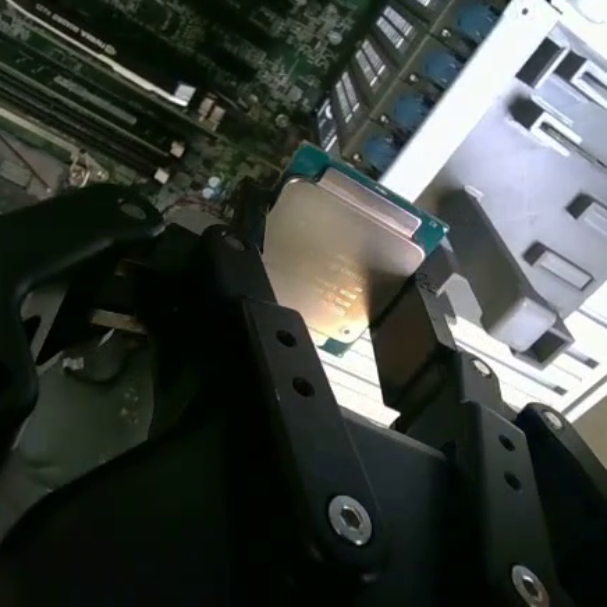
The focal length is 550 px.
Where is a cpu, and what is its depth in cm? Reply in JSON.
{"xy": [344, 252], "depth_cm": 14.0}
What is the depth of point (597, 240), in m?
0.418
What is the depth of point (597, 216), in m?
0.399
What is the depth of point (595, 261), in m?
0.430
